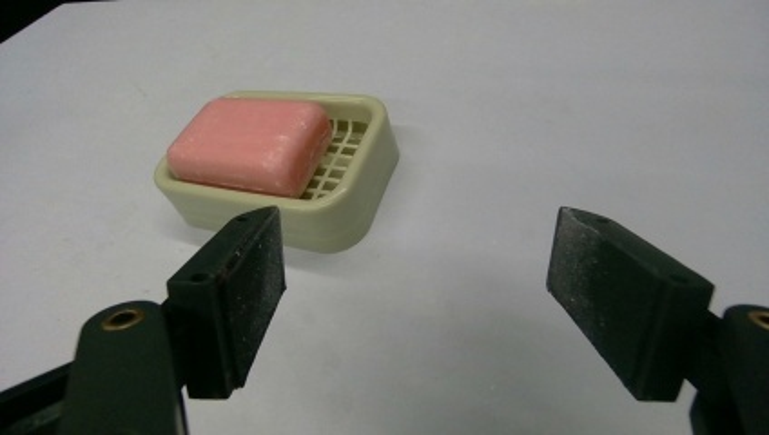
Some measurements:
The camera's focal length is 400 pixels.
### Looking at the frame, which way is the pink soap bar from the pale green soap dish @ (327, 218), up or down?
up

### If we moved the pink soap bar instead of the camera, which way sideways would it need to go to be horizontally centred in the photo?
right

